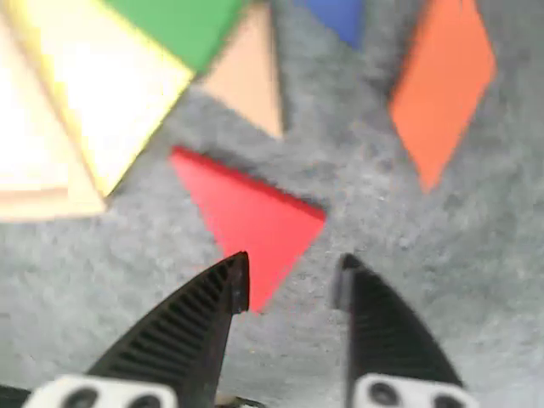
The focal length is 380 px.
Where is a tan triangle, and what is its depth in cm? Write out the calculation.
Location: (250, 80)
Edge pixels: (205, 76), (277, 69)
Apparent span = sqrt((277 - 205)**2 + (76 - 69)**2) = 72 px
Physical span ~ 2.4 cm
Depth = focal length * physical span / apparent span = 380 * 2.4 / 72 = 12.7 cm
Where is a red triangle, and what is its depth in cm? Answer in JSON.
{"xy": [250, 218], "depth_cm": 16.5}
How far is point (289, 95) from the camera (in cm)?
14.0
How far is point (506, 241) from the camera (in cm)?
17.3
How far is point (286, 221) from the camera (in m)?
0.16
